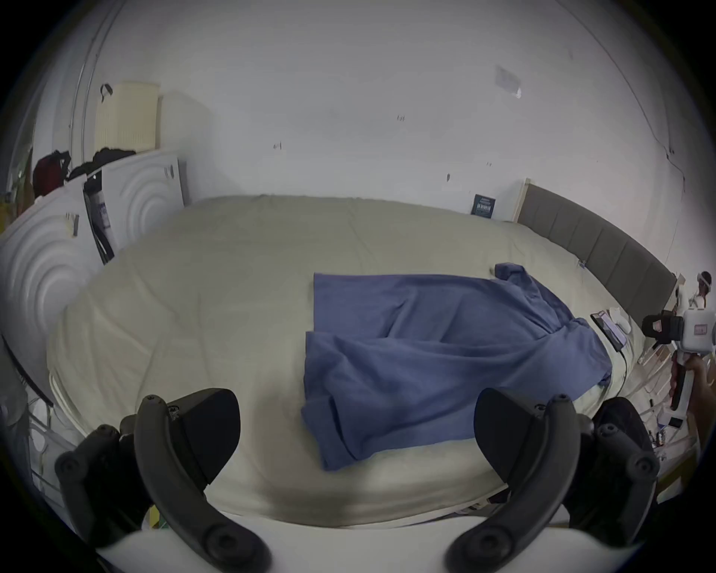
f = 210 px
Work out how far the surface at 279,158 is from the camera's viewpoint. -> approx. 38.1 inches
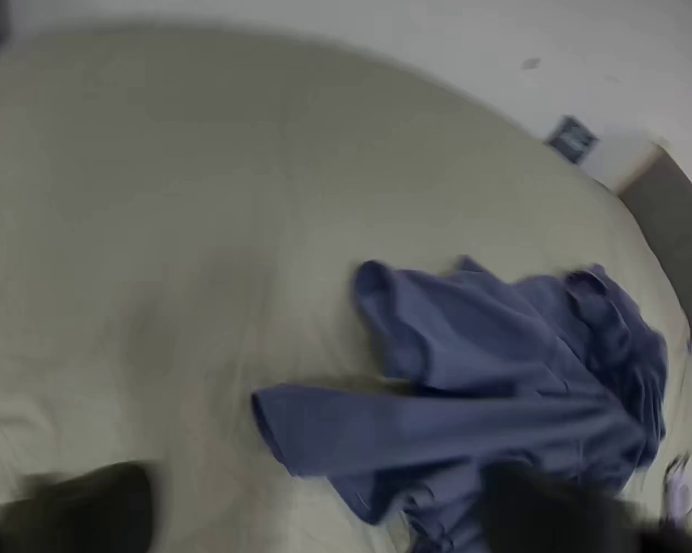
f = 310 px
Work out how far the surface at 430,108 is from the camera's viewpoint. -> approx. 16.3 inches
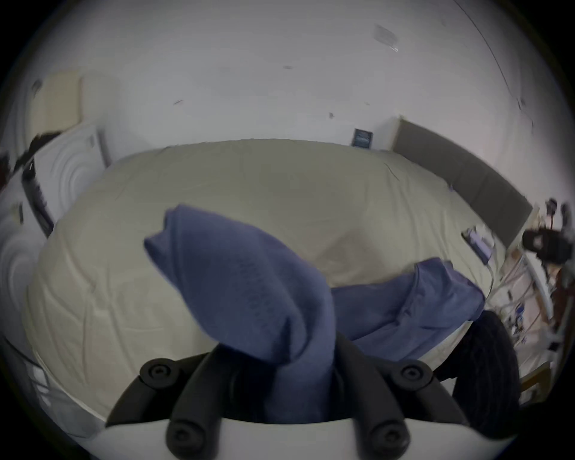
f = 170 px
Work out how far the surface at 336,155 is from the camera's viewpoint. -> approx. 26.0 inches
